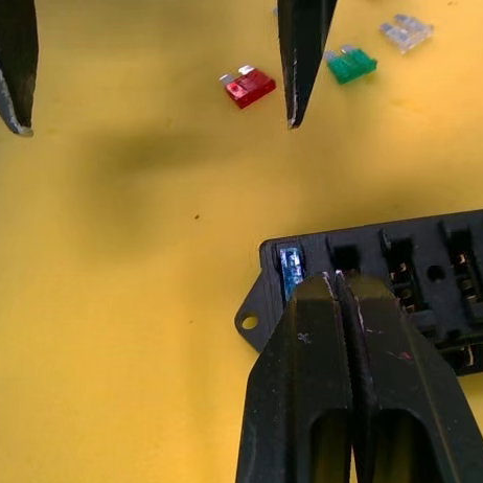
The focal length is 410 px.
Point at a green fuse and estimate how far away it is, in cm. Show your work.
Pixel: (349, 65)
Edge pixels: (329, 70), (370, 56)
Size in the image = sqrt((370 - 329)^2 + (70 - 56)^2) = 43 px
Physical size: about 1.9 cm
Depth = focal length * physical size / size in the image = 410 * 1.9 / 43 = 18.1 cm
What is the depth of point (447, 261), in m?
0.114
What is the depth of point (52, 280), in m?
0.136
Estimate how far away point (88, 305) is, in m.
0.133
